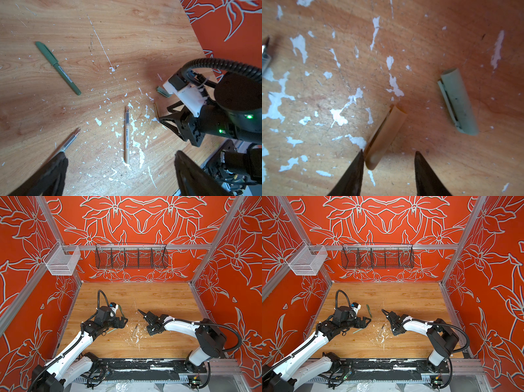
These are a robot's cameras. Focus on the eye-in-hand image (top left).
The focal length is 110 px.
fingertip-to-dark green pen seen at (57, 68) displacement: 0.132 metres left, 0.028 metres up and 0.181 metres forward
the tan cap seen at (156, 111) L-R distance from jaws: 0.116 metres right
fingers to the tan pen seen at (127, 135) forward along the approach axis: 0.135 metres
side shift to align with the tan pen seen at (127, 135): 0.022 metres right
